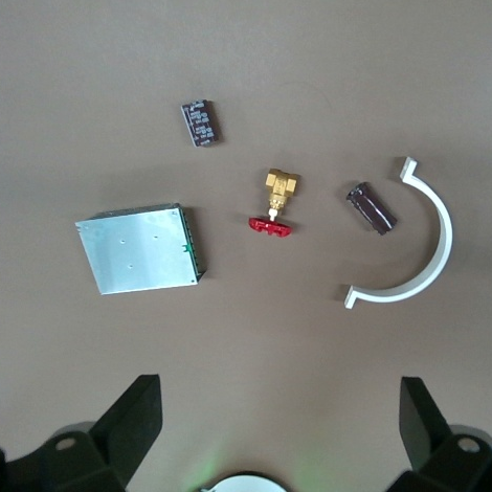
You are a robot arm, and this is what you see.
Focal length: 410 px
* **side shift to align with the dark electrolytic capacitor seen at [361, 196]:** right 7 cm
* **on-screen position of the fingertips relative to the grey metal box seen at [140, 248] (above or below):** below
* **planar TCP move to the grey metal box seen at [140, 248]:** left 19 cm, up 3 cm
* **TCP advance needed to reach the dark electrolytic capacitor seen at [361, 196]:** 31 cm
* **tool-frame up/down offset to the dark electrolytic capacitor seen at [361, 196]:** up 9 cm
